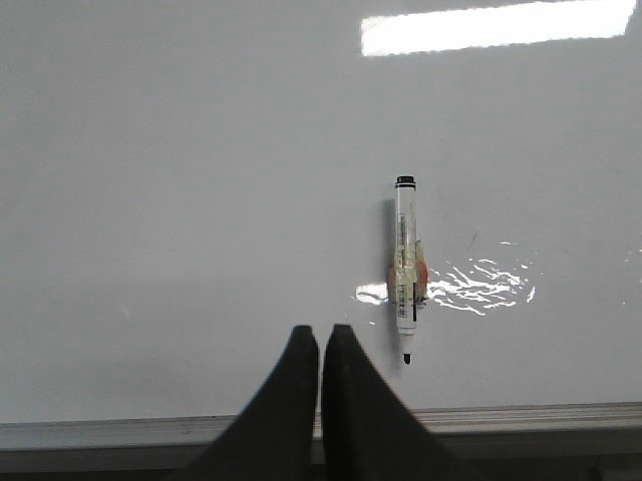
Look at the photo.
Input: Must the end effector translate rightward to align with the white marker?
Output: Yes.
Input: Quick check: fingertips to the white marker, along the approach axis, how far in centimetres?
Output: 22.1cm.
